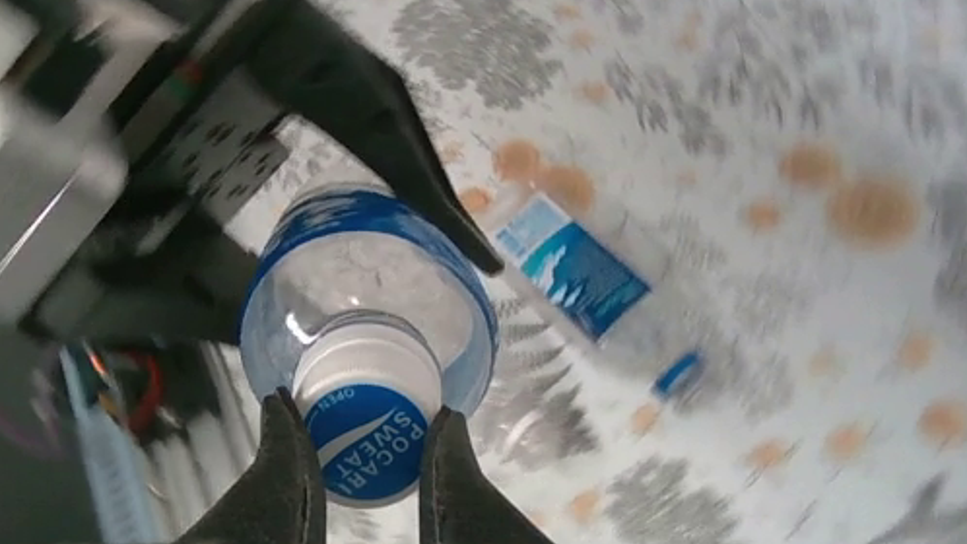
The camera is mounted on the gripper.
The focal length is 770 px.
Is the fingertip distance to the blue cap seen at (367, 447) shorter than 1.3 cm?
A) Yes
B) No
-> B)
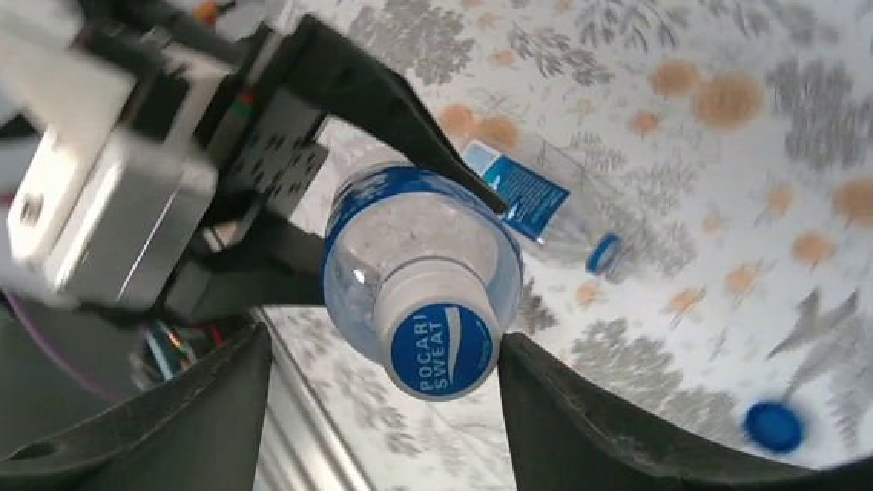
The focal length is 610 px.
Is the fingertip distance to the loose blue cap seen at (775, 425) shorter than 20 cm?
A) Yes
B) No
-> B)
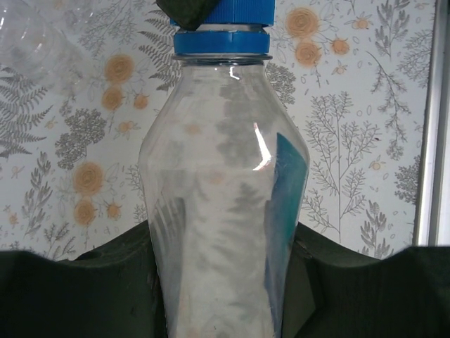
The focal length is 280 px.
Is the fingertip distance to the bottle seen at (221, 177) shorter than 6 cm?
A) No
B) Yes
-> A)
